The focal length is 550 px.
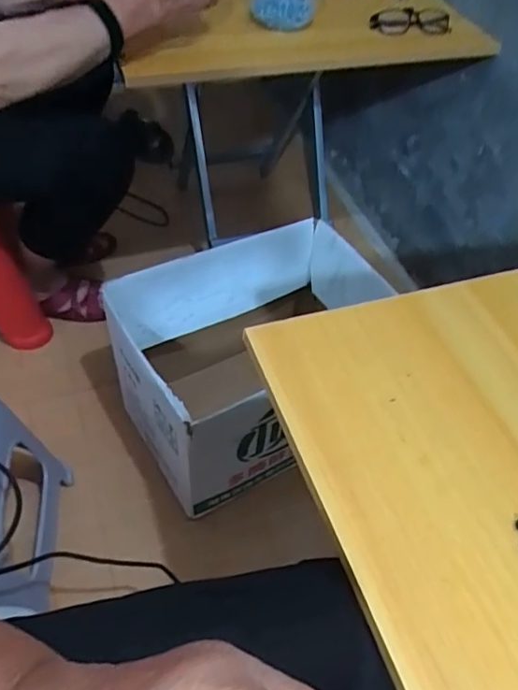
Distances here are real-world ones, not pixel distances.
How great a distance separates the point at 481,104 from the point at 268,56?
41.3 centimetres

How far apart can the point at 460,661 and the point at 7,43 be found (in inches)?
28.42

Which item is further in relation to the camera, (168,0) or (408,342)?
(168,0)

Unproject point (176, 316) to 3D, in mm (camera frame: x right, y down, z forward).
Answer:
(-134, -45, 900)

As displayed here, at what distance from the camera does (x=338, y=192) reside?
1562mm

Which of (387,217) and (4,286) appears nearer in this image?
(4,286)

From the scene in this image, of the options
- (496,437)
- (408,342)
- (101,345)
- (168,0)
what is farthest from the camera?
(101,345)

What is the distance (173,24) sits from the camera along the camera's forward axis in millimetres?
816

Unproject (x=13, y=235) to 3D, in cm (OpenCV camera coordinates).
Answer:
(-38.8, -17.2, 89.4)

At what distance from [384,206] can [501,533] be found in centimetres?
112.4

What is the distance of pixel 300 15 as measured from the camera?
96.8 cm

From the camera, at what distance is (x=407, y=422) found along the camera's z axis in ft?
1.373

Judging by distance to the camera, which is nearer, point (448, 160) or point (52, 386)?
point (52, 386)

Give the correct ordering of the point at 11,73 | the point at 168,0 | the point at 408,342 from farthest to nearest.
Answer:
1. the point at 168,0
2. the point at 11,73
3. the point at 408,342

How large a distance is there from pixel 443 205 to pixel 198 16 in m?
0.598

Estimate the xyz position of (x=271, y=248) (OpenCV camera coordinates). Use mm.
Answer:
(22, -163, 944)

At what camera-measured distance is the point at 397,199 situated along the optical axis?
131.7 centimetres

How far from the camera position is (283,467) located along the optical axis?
0.893 metres

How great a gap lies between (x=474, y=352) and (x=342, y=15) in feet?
2.559

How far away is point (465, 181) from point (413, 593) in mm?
932

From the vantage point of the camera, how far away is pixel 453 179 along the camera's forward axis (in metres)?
1.104

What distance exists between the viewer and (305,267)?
3.236 feet

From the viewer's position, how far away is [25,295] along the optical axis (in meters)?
0.997
